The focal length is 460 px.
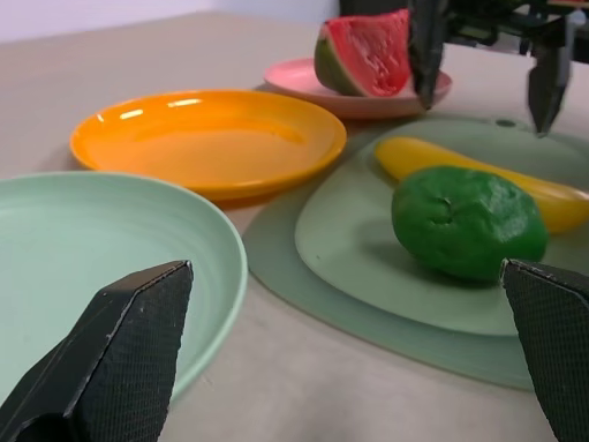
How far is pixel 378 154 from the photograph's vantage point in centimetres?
31.6

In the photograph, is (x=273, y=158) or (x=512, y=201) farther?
(x=273, y=158)

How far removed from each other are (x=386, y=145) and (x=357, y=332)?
16.5 centimetres

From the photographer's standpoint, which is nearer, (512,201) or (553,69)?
(512,201)

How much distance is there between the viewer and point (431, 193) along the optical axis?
19.8 cm

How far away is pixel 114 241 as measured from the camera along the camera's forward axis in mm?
232

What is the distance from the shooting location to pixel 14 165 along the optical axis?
31.4 centimetres

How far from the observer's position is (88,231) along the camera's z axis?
0.783ft

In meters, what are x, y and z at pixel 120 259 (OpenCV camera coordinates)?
(-0.084, 0.019, 0.220)

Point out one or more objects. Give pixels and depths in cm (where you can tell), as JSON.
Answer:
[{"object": "pink plate", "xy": [307, 73]}, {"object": "watermelon wedge", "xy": [365, 57], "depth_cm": 41.9}]

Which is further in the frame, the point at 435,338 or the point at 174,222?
the point at 174,222

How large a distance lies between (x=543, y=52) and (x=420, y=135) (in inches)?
4.82

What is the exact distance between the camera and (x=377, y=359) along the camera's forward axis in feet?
0.574

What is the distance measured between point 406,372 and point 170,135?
0.891 ft

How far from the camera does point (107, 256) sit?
22.2cm

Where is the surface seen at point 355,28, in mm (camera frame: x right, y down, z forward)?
(54, -171, 406)

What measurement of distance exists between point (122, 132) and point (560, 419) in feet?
1.127

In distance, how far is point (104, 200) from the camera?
252 mm
